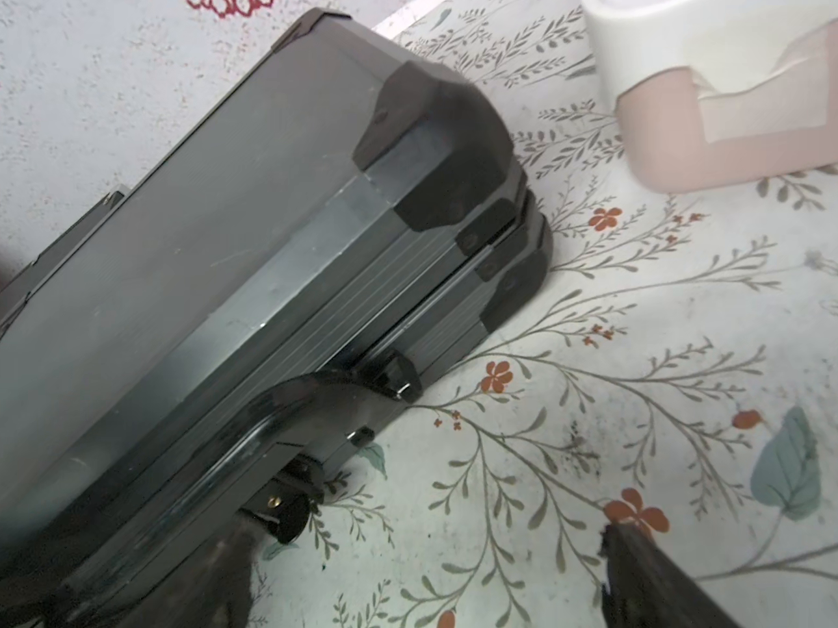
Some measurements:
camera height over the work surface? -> 17.8 centimetres
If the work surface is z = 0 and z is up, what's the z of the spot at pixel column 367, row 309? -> 7.4 centimetres
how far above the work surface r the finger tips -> 8.4 centimetres
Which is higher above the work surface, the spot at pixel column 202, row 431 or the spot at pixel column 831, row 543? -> the spot at pixel column 202, row 431
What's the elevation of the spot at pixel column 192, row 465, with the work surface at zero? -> 8.0 centimetres
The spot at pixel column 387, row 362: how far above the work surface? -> 4.9 centimetres
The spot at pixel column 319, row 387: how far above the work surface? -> 7.1 centimetres
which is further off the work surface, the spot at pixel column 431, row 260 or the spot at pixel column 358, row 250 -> the spot at pixel column 358, row 250
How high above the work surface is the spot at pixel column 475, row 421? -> 0.0 centimetres
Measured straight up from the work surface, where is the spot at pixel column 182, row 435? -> 8.7 centimetres
